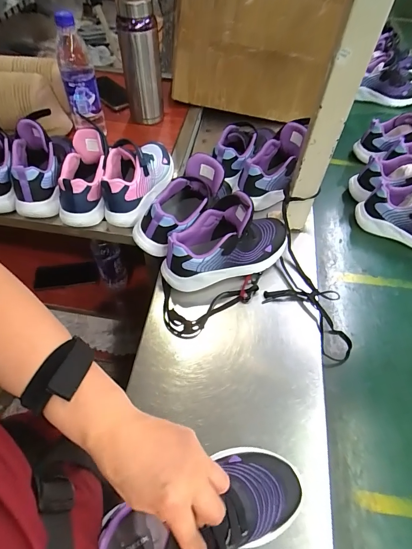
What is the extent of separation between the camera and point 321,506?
15.30 inches

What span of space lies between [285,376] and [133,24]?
2.226ft

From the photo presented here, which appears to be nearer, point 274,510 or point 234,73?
point 274,510

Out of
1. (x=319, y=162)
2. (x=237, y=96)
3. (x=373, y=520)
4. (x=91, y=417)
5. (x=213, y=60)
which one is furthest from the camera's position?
(x=237, y=96)

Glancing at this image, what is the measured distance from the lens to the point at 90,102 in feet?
2.186

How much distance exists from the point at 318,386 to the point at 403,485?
156 millimetres

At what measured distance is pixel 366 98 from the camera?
94.3cm

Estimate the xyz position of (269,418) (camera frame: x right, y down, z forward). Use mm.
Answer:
(84, 190, 439)

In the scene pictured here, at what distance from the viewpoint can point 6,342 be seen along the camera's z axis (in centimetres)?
25.2

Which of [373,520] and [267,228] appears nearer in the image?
[373,520]

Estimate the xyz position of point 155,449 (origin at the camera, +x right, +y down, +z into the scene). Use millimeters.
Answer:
(-41, 142, 270)

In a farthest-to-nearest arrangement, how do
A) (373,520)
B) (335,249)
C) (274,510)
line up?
1. (335,249)
2. (373,520)
3. (274,510)

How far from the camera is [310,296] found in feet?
1.797

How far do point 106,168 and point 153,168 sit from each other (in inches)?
3.38

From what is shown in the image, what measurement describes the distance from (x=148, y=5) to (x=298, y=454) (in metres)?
0.781

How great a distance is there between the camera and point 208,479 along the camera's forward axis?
275 mm

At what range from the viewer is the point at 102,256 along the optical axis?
0.806 meters

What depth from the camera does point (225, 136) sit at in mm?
679

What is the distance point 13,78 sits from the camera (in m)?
0.651

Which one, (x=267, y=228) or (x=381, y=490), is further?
(x=267, y=228)

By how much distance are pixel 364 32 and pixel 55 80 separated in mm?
616

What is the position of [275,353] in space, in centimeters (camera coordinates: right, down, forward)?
(10.3, 11.8, 49.4)

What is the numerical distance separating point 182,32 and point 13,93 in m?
0.382
